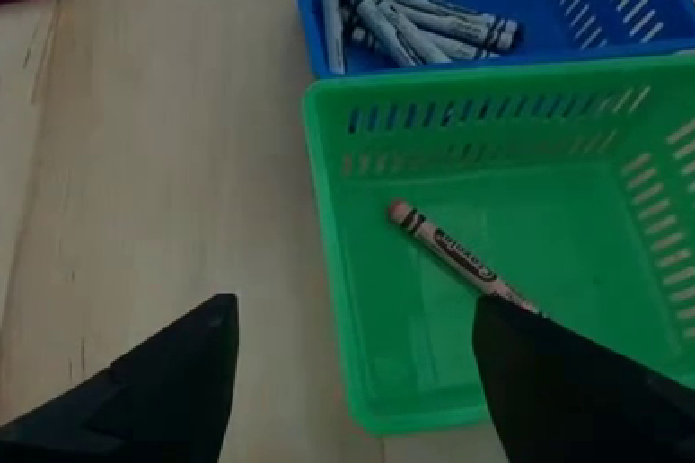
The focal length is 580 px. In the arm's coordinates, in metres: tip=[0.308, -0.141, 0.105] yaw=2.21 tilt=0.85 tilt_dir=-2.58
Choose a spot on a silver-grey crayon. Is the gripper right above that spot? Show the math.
Silver-grey crayon: at (331, 2)
Where the gripper would land: (315, 425)
Gap right in the picture: about 0.007 m
Gap up in the picture: about 0.179 m
Picture right, in the arm's axes = (cos(yaw), sin(yaw)) = (cos(2.21), sin(2.21)) = (-0.597, 0.803)
Picture up, in the arm's axes = (-sin(yaw), cos(yaw)) = (-0.803, -0.597)
Move = gap right * picture right + gap up * picture up = 0.007 * (-0.597, 0.803) + 0.179 * (-0.803, -0.597) = (-0.148, -0.101) m
New position = tip + move = (0.308, -0.141) + (-0.148, -0.101) = (0.160, -0.242) m
Length of the move = sqrt((-0.148)^2 + (-0.101)^2) = 0.179 m
Lined up (within 0.02 m)? 0.179 >= 0.02, so no
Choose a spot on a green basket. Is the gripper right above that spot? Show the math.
Green basket: at (582, 165)
Where the gripper would land: (315, 425)
Gap right in the picture: about 0.116 m
Gap up in the picture: about 0.106 m
Picture right, in the arm's axes = (cos(yaw), sin(yaw)) = (cos(2.21), sin(2.21)) = (-0.597, 0.803)
Picture up, in the arm's axes = (-sin(yaw), cos(yaw)) = (-0.803, -0.597)
Move = gap right * picture right + gap up * picture up = 0.116 * (-0.597, 0.803) + 0.106 * (-0.803, -0.597) = (-0.154, 0.030) m
New position = tip + move = (0.308, -0.141) + (-0.154, 0.030) = (0.154, -0.111) m
Length of the move = sqrt((-0.154)^2 + 0.030^2) = 0.157 m
Lined up (within 0.02 m)? 0.157 >= 0.02, so no
